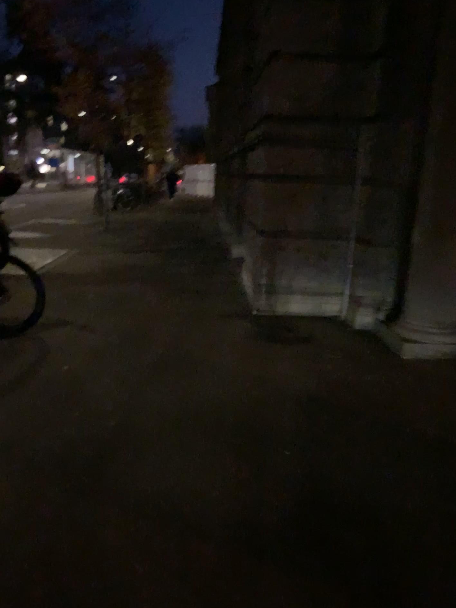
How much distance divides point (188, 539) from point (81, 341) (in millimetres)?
2288

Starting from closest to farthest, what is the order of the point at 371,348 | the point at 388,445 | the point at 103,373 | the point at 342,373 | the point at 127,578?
the point at 127,578, the point at 388,445, the point at 103,373, the point at 342,373, the point at 371,348

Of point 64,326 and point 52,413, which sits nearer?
point 52,413

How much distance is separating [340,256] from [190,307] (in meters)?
1.50

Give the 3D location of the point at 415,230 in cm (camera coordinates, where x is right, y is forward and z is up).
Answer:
(143, 396, 56)

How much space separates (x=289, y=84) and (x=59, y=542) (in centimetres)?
405

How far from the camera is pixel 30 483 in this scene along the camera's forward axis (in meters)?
2.19

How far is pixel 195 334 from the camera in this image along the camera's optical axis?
423cm

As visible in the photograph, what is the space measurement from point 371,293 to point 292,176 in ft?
4.21

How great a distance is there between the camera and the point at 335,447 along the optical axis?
2.59 meters

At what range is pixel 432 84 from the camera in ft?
12.2

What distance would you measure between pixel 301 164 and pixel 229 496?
335cm

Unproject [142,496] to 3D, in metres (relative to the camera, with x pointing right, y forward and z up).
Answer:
(-0.35, 2.14, -0.79)

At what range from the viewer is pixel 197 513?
81.2 inches

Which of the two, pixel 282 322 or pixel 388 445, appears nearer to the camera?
pixel 388 445

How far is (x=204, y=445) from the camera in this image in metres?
2.57

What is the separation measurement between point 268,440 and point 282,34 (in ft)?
11.6

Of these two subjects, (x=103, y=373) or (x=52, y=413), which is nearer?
(x=52, y=413)

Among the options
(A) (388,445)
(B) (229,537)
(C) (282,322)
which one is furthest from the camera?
(C) (282,322)

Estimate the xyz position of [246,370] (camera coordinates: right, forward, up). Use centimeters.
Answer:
(12, 356, -45)

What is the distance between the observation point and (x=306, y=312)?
16.2ft

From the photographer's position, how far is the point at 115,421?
2752 millimetres

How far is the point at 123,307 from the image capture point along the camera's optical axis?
4.86 metres
